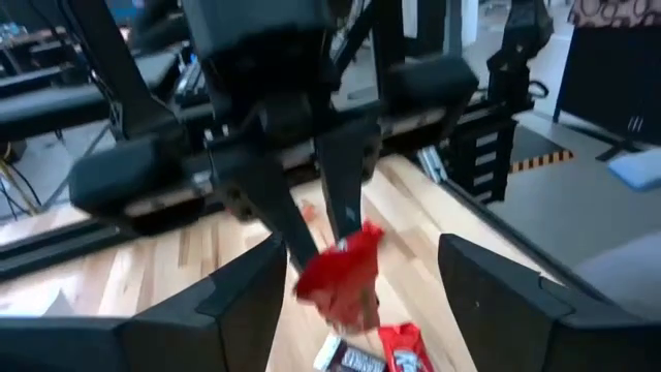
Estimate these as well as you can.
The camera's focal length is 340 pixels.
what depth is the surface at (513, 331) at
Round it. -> around 7 centimeters
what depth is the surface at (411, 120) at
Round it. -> around 17 centimeters
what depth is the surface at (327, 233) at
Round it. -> around 42 centimeters
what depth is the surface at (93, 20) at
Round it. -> around 36 centimeters
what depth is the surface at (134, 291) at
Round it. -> around 39 centimeters
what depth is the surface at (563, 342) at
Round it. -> around 6 centimeters
